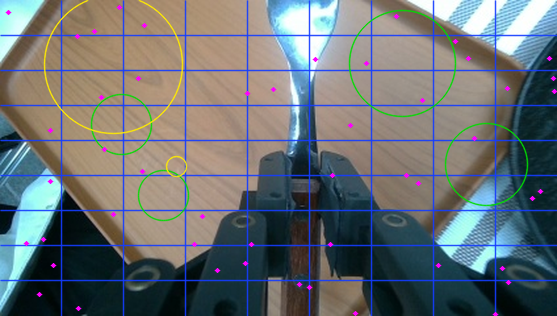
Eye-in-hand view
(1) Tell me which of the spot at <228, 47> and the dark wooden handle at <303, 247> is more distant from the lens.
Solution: the spot at <228, 47>
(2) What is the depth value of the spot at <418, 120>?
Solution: 18.7 cm
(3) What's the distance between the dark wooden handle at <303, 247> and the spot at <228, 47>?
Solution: 18.4 cm
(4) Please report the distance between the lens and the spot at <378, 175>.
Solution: 18.9 cm
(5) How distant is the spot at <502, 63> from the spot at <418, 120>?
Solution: 5.7 cm
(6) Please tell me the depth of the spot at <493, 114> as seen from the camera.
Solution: 17.6 cm
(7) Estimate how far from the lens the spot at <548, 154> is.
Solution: 15.4 cm
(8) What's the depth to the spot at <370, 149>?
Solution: 19.2 cm
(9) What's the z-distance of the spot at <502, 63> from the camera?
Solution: 17.3 cm
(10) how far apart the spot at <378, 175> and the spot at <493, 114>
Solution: 7.8 cm
